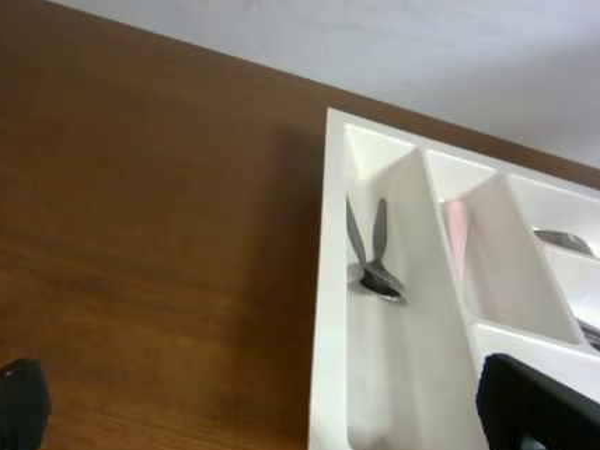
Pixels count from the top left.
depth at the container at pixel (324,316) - 25 cm.
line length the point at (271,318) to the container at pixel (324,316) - 6 cm.
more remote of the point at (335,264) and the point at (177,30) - The point at (177,30).
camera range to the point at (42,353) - 23 cm.
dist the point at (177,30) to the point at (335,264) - 44 cm.
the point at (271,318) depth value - 29 cm.
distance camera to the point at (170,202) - 34 cm.
